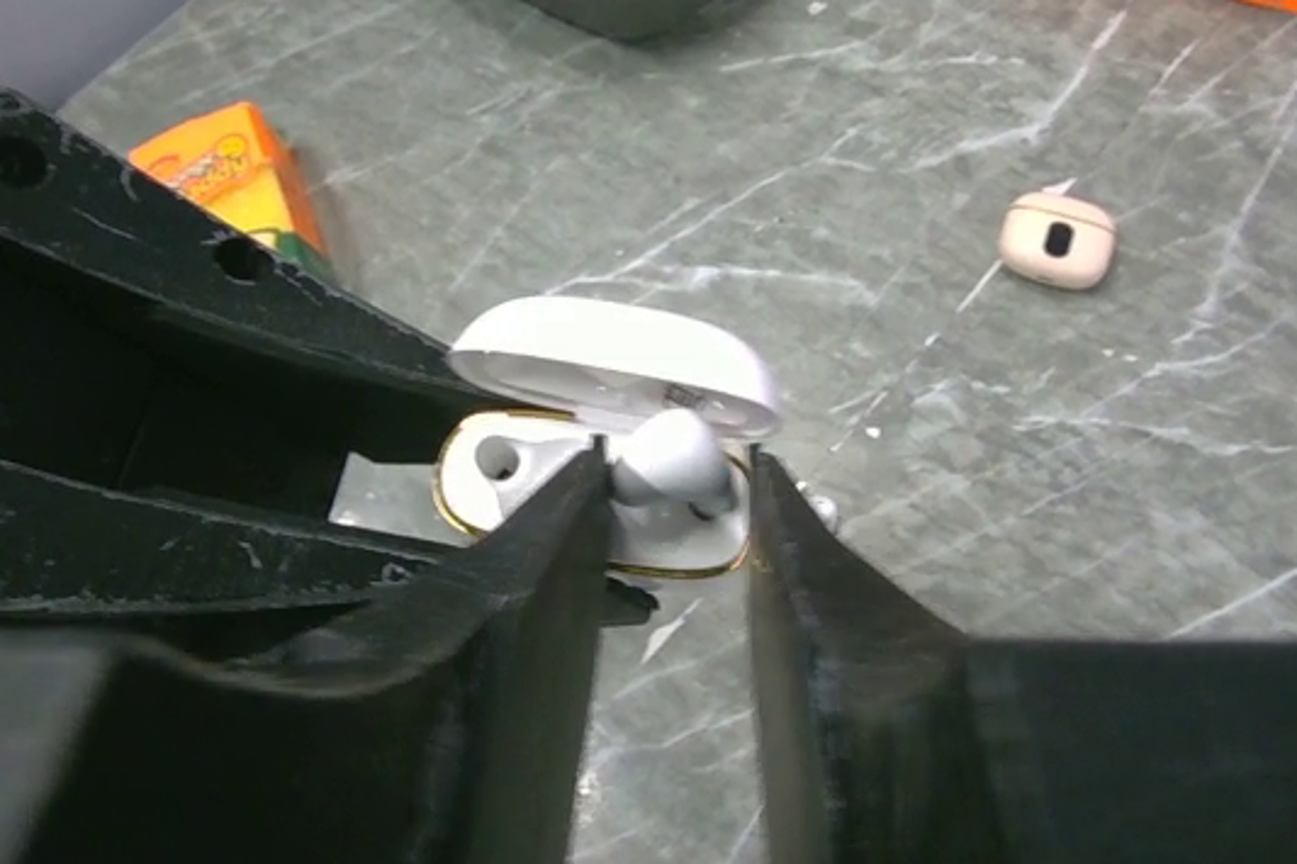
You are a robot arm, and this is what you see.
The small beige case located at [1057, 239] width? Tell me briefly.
Around 0.054 meters across.
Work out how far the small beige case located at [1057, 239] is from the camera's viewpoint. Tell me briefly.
Looks like 0.463 meters.
